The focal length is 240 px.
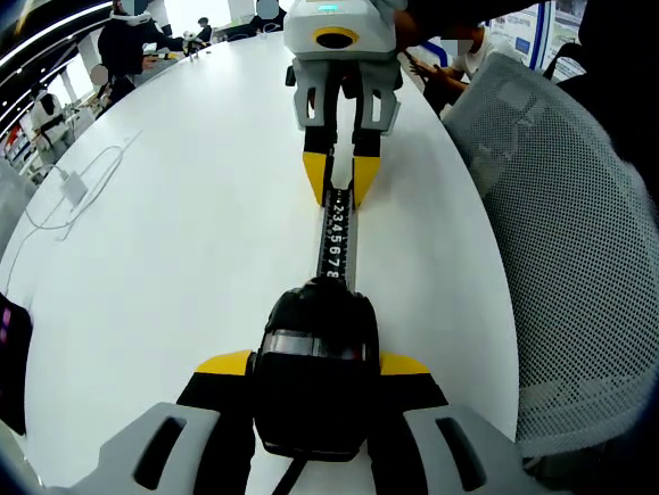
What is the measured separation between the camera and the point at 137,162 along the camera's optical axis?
28.8 centimetres

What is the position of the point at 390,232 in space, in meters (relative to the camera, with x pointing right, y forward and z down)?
(0.053, 0.204, -0.013)

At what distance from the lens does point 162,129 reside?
345mm

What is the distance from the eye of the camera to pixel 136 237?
205 mm

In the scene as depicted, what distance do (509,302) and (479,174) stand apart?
173mm

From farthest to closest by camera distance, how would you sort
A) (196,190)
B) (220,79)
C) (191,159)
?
1. (220,79)
2. (191,159)
3. (196,190)

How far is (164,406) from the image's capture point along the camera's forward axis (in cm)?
5.0

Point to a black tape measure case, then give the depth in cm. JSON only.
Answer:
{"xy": [316, 364], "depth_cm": 7.3}

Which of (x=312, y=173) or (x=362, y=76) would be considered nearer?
(x=362, y=76)

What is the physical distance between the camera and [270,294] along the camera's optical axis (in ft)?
0.575

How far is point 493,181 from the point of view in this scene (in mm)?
237

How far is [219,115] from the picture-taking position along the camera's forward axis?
1.124 ft

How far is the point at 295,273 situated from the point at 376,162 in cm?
11.0

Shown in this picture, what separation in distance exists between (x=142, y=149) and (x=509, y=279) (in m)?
0.573

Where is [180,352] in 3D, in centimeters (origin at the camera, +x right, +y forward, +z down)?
(-11.3, 14.6, 8.1)

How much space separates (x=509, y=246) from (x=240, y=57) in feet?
3.197

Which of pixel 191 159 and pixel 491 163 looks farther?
pixel 191 159

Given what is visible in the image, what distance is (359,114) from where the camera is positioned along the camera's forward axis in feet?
0.562

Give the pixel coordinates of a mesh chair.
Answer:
[576, 252]
